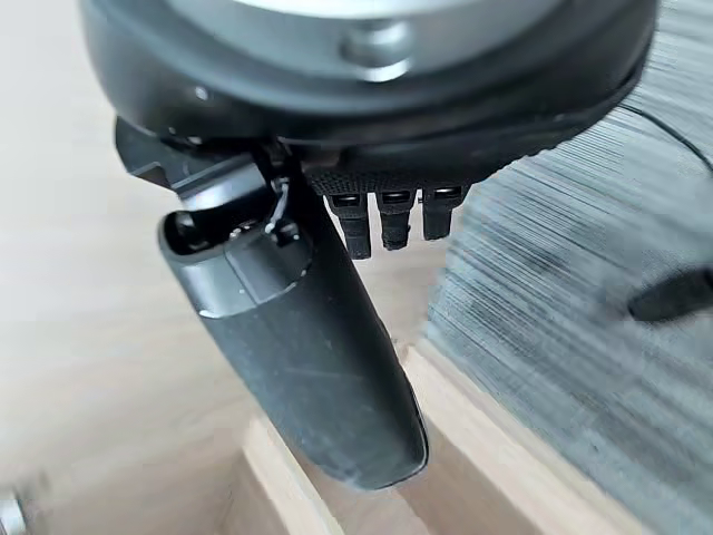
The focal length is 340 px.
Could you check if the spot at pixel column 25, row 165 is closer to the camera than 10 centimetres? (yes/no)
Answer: No
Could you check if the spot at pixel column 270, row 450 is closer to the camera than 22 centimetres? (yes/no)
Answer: No
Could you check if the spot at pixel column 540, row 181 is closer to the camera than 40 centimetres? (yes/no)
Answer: No
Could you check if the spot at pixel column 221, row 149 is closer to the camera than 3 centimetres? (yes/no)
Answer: No
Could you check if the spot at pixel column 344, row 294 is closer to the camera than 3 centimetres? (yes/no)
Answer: No
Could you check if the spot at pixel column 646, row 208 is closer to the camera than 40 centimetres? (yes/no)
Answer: No
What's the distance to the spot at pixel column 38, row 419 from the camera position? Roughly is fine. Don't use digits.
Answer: Twenty-nine centimetres
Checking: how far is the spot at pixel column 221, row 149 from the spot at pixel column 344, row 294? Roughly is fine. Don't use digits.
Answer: Three centimetres
